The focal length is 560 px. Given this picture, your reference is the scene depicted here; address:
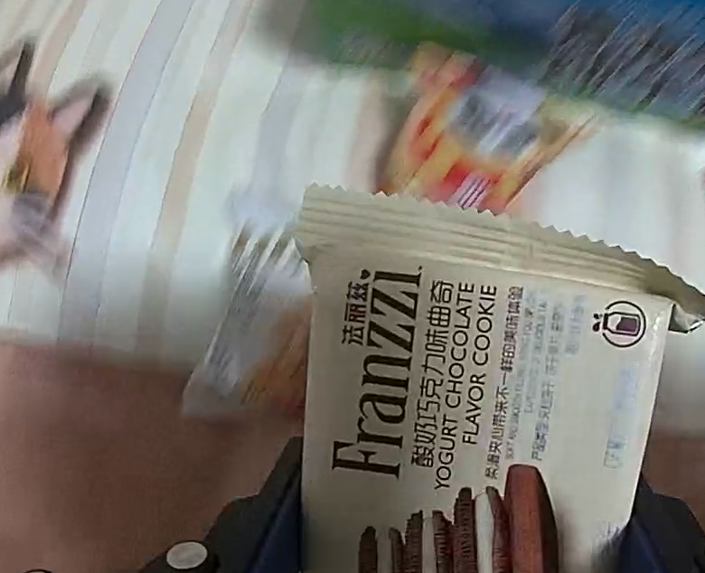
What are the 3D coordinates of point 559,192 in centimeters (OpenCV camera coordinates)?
(9.6, -4.5, 24.5)

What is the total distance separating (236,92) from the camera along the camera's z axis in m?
0.257

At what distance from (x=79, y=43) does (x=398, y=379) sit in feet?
0.898

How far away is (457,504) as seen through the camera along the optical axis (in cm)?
7.9

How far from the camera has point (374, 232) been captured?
0.080m

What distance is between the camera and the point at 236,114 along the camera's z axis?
0.256 metres

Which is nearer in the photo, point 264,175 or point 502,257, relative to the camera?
point 502,257

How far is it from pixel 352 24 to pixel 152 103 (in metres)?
0.106

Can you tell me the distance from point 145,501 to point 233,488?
0.044 metres

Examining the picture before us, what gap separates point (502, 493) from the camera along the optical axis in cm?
7.9

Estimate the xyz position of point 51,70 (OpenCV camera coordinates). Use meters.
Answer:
(-0.165, -0.113, 0.249)

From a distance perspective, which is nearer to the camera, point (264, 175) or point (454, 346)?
point (454, 346)

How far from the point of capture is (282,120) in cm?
25.6

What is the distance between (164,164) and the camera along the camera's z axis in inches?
9.89

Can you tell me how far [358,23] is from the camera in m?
0.225

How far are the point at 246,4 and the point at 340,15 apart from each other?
0.245 feet

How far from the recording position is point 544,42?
0.211 metres

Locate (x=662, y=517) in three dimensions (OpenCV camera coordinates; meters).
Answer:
(0.050, 0.039, 0.075)

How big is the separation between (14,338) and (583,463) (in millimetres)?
273

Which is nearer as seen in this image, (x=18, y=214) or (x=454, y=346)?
(x=454, y=346)
